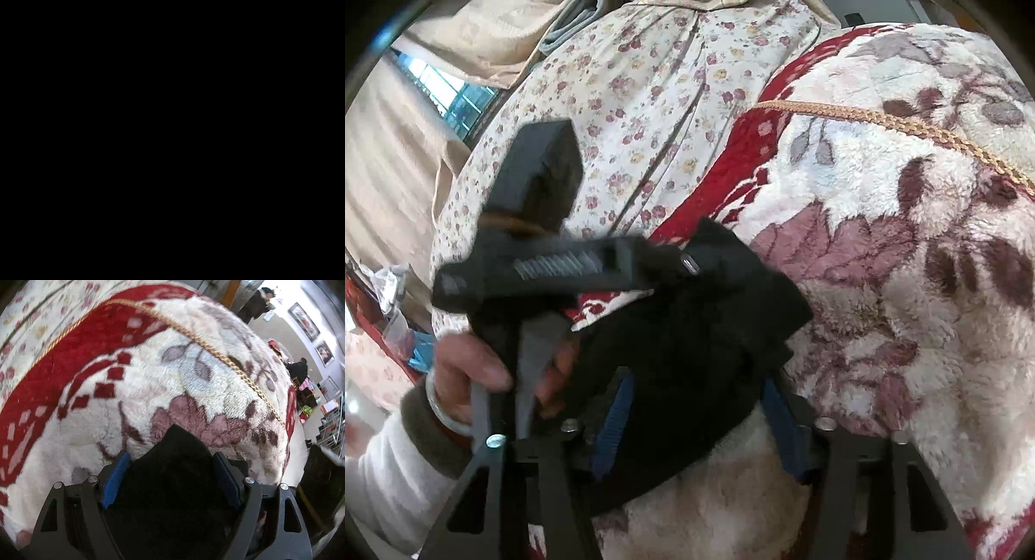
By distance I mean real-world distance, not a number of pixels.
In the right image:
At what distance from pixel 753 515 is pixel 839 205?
6.98 inches

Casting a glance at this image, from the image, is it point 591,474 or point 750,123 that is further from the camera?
point 750,123

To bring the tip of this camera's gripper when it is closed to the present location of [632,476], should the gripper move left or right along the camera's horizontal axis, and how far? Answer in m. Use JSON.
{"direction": "left", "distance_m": 0.033}

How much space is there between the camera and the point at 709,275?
0.127 m

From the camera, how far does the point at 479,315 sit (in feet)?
0.319

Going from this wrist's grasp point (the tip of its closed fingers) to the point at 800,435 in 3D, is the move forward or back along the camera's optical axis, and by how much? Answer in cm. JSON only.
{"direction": "back", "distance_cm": 5.8}

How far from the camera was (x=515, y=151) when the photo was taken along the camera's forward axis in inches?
3.88

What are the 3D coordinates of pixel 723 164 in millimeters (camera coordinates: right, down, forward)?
(44, -197, 332)

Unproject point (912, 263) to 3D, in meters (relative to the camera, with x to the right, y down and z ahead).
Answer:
(0.097, -0.018, 0.086)

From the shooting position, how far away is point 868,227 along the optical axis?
0.378 ft

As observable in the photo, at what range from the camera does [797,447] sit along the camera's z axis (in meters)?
0.068

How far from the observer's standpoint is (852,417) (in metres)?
0.082

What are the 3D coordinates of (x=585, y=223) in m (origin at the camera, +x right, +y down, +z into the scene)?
(-0.215, -0.164, 0.487)

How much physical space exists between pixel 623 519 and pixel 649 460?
0.192 ft

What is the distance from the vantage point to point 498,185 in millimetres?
98

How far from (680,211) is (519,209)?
29.6 centimetres

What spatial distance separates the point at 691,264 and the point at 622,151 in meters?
0.450

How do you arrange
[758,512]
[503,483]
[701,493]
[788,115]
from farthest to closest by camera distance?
1. [788,115]
2. [701,493]
3. [758,512]
4. [503,483]

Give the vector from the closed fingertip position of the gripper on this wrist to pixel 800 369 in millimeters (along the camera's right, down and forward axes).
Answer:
(50, -6, -14)

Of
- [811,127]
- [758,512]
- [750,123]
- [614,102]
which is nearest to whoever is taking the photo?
[758,512]

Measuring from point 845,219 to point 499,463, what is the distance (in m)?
0.194

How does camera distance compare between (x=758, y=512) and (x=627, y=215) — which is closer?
(x=758, y=512)

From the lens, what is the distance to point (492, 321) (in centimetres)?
10.0

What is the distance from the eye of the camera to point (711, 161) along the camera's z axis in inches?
16.20

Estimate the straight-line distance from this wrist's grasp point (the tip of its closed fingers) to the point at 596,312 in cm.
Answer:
25.4

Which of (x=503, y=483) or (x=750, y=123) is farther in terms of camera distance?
(x=750, y=123)
